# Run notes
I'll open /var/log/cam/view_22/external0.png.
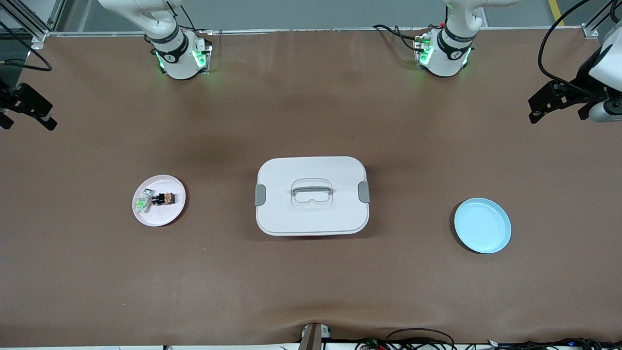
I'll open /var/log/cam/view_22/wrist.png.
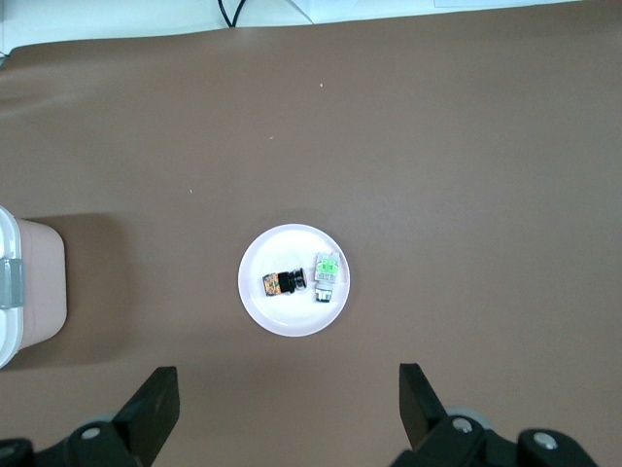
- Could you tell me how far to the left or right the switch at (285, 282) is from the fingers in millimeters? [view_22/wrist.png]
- left 30 millimeters
